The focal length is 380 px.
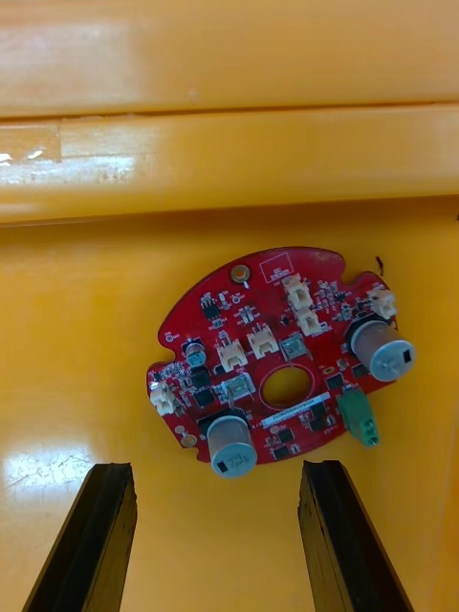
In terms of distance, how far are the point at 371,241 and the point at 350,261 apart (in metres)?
0.010

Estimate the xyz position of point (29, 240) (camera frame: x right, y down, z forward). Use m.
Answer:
(-0.063, -0.019, 0.124)

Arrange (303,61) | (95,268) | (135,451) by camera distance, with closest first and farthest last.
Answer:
(303,61) < (95,268) < (135,451)

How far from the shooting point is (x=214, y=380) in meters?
0.132

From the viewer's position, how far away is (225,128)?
61mm

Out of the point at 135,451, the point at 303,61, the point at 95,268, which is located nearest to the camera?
the point at 303,61

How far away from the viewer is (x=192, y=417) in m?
0.138

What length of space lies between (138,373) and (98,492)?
0.054 metres

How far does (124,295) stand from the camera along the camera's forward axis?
13.3 cm

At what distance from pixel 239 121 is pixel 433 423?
16.1cm

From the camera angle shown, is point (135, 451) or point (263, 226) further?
point (135, 451)

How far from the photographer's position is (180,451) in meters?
0.154

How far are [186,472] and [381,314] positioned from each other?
0.333 ft

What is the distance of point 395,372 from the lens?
12.4 centimetres

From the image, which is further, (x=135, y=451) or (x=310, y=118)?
(x=135, y=451)

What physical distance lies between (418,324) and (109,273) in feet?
0.394

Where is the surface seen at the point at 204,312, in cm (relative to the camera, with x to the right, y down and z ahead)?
(-0.5, 0.5, 12.2)

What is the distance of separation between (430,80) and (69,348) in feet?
0.425

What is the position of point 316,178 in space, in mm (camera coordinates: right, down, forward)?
(16, -20, 64)

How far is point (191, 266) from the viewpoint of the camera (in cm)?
13.3

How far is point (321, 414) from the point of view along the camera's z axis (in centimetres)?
14.8

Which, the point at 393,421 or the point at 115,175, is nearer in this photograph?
the point at 115,175

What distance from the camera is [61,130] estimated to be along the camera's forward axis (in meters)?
0.058
